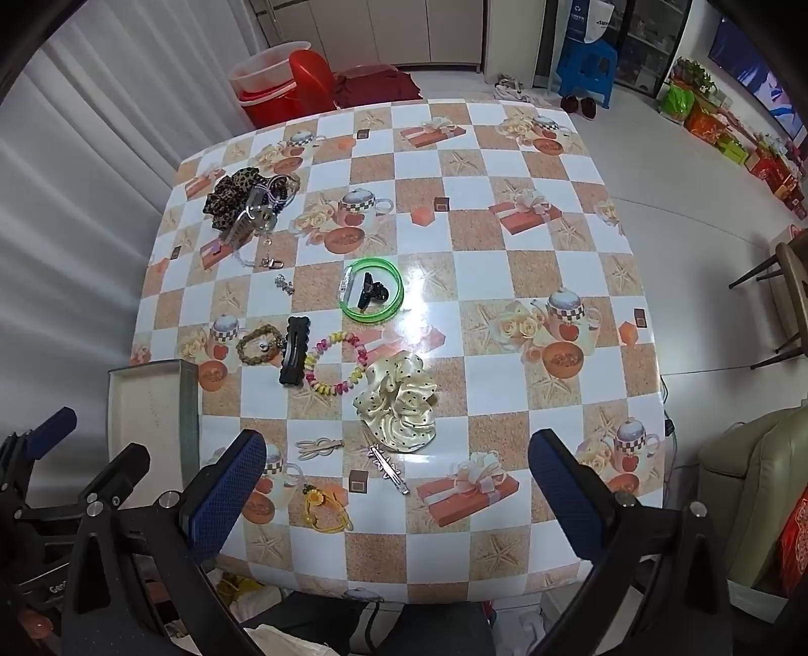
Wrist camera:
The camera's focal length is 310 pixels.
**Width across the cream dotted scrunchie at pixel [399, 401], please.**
The cream dotted scrunchie at pixel [399, 401] has a width of 78 mm.

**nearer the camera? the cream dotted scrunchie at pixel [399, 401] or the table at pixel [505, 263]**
For the cream dotted scrunchie at pixel [399, 401] versus the table at pixel [505, 263], closer to the camera is the cream dotted scrunchie.

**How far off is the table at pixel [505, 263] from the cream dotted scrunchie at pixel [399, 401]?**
As the crow flies, the cream dotted scrunchie at pixel [399, 401] to the table at pixel [505, 263] is 207 mm.

